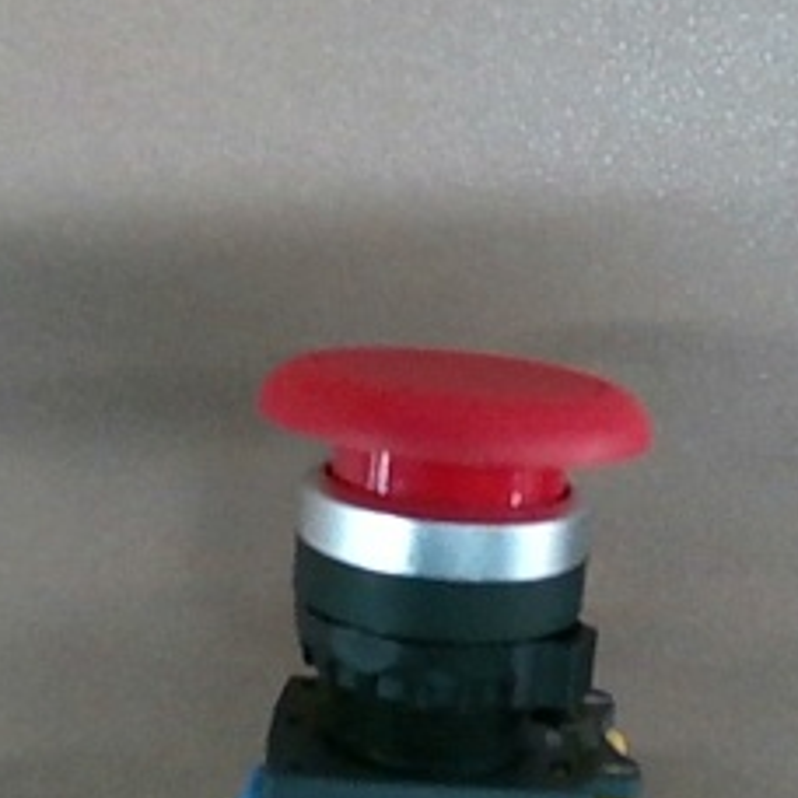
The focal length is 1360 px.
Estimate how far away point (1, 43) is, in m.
0.166
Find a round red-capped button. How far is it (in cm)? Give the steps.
Position in the image: (442, 432)
Endpoints: (273, 422), (646, 447)
Span in pixels = sqrt((646 - 273)^2 + (447 - 422)^2) = 374 px
Real span: about 3.6 cm
Depth = focal length * real span / span in pixels = 1360 * 3.6 / 374 = 13.1 cm
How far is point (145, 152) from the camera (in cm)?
16.7
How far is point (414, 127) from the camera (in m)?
0.167
